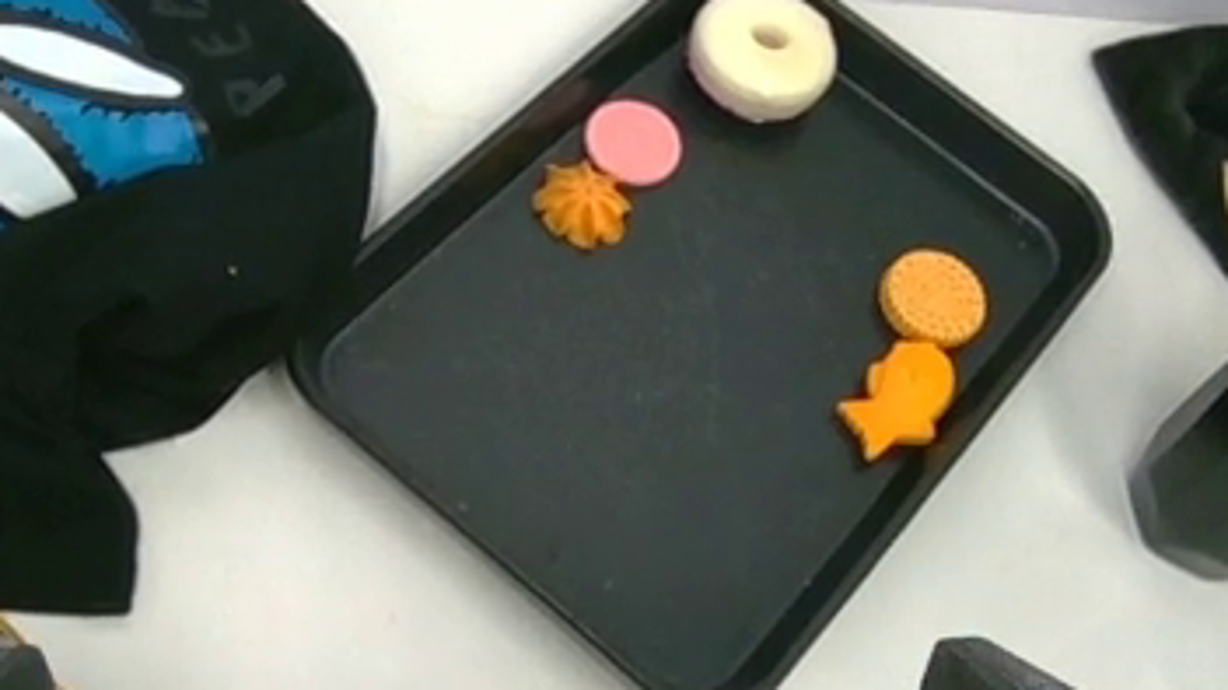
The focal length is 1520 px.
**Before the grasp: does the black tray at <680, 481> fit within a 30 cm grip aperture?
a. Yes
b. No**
a. Yes

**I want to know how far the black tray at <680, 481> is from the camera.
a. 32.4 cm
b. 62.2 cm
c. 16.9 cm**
b. 62.2 cm

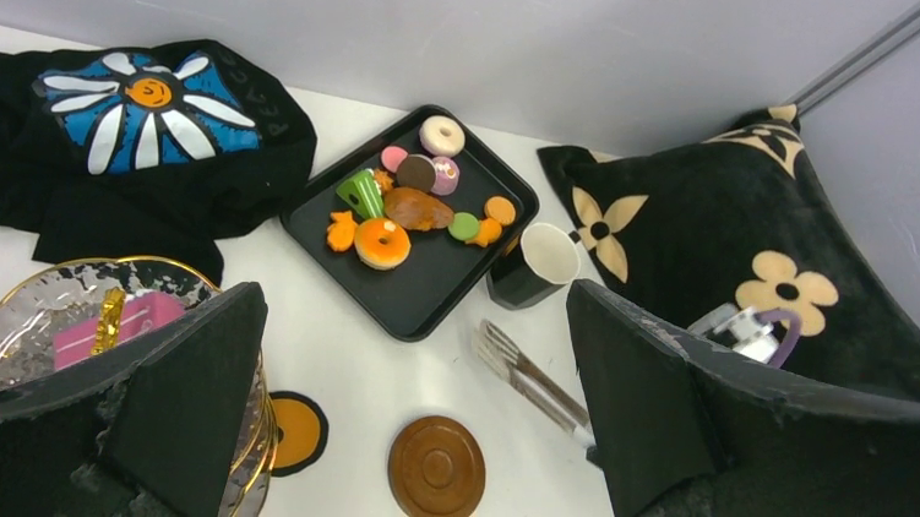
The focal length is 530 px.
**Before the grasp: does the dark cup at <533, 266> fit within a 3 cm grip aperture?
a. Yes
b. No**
b. No

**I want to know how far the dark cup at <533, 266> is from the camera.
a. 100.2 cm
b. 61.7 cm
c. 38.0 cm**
b. 61.7 cm

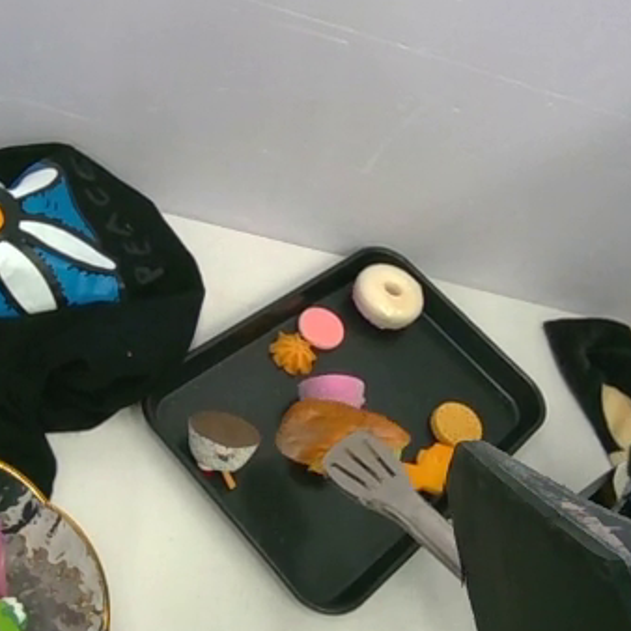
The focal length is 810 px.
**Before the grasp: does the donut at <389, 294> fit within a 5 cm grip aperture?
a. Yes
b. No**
b. No

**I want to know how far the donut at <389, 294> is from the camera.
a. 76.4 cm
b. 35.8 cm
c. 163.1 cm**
a. 76.4 cm

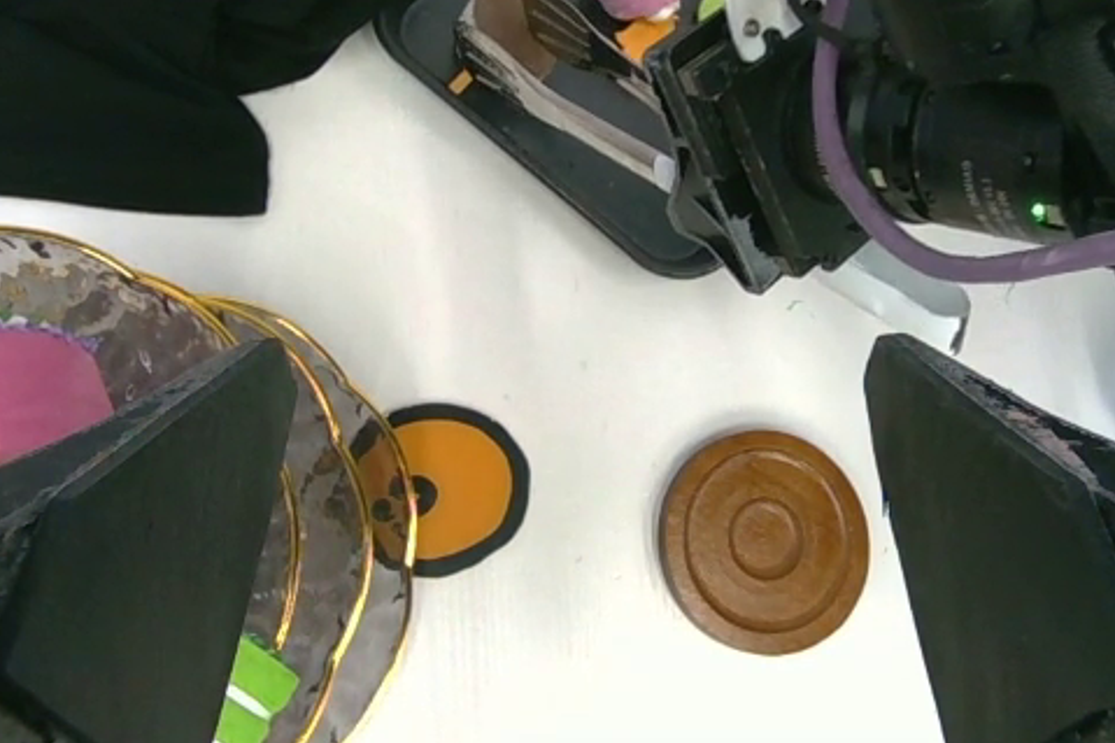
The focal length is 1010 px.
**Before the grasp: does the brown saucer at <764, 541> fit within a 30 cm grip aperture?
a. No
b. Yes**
b. Yes

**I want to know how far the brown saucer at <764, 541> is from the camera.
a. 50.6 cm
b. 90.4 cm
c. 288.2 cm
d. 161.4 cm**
a. 50.6 cm

